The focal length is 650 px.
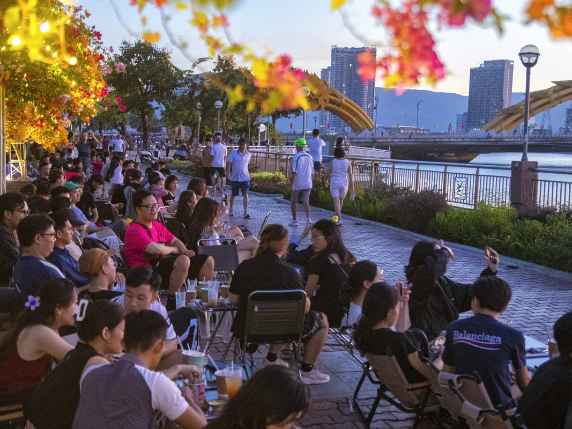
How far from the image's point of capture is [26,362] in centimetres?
376

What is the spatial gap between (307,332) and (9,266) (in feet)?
8.86

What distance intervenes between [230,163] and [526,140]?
6859 millimetres

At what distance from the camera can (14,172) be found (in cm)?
1708

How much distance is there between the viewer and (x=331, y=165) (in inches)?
533

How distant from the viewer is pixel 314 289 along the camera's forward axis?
566 centimetres

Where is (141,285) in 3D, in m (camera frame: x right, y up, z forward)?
(-1.00, -0.48, 4.42)

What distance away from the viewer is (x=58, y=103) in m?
9.25

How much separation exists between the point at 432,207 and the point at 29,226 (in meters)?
10.1

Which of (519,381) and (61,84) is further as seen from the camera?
(61,84)

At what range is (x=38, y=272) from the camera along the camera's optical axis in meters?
4.90

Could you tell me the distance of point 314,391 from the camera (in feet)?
17.2

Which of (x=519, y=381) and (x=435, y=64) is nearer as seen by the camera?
(x=435, y=64)

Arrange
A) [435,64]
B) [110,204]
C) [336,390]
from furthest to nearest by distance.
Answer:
1. [110,204]
2. [336,390]
3. [435,64]

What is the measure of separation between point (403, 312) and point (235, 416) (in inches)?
105

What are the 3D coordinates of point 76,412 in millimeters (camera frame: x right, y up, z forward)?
(-959, -906, 2937)

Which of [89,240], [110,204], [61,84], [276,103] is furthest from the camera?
[110,204]

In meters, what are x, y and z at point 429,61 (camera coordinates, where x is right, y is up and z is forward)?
(0.46, 0.49, 2.07)

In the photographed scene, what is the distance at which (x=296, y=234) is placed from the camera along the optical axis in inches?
516

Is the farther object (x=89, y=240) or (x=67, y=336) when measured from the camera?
(x=89, y=240)

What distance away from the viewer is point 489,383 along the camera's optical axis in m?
3.87

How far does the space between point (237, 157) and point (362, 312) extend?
445 inches

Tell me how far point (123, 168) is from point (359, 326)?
1152 centimetres
